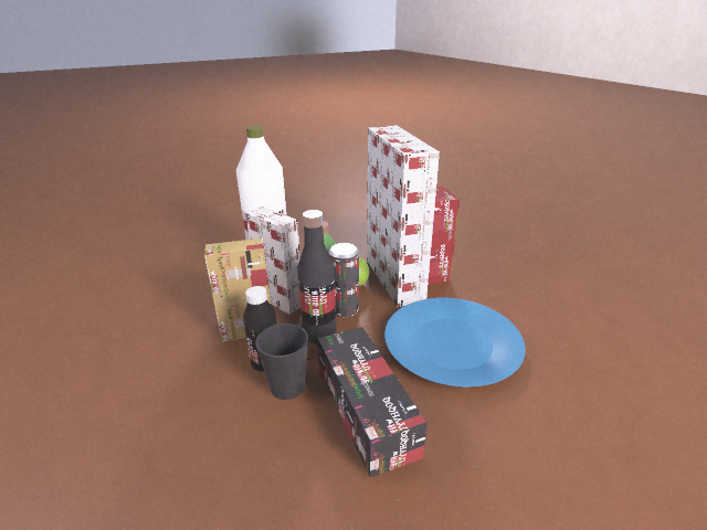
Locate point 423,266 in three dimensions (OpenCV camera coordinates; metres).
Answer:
(0.130, 0.003, 0.841)

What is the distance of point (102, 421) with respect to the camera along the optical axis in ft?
2.10

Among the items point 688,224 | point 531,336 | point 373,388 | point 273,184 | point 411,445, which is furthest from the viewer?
point 688,224

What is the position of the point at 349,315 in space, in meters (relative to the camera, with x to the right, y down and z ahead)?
(-0.007, 0.093, 0.839)

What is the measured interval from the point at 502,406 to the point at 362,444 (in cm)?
22.6

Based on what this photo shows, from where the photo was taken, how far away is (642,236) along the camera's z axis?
1119mm

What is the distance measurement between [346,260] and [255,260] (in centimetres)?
15.4

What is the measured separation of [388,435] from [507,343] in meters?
0.32

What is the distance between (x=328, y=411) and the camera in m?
0.65

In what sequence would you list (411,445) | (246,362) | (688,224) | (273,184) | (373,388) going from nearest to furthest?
(411,445)
(373,388)
(246,362)
(273,184)
(688,224)

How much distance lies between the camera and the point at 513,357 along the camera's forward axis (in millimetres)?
728

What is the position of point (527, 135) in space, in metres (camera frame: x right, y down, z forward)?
(0.753, -0.562, 1.959)

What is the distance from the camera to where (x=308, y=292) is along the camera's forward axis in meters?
0.73

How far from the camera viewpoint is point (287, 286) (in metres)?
0.82

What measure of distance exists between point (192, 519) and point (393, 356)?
1.170 feet

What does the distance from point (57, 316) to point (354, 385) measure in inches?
24.39

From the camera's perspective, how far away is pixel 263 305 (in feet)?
2.22

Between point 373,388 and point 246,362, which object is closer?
point 373,388

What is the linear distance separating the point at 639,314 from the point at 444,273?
36.5cm

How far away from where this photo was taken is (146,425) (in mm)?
634

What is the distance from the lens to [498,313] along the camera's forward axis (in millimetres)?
826

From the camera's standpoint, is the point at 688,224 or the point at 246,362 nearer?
the point at 246,362
